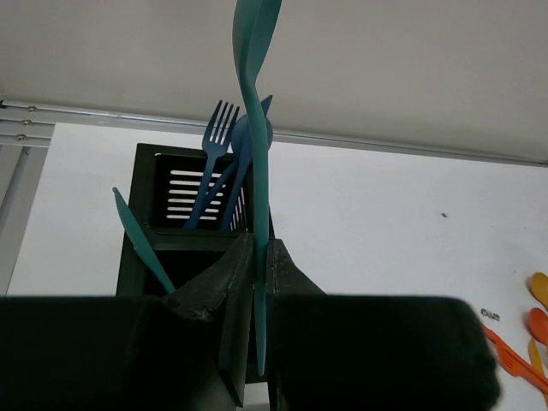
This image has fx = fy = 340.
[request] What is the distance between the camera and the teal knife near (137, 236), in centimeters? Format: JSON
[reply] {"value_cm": 19.8}
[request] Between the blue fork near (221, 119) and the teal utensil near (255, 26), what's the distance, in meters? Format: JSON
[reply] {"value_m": 0.171}
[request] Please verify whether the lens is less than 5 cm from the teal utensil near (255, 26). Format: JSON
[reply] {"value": false}
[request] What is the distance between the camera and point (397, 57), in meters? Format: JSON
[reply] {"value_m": 0.520}
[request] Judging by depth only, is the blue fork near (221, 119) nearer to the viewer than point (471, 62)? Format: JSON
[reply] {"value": true}
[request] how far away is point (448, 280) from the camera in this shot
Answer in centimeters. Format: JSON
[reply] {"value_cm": 45.8}
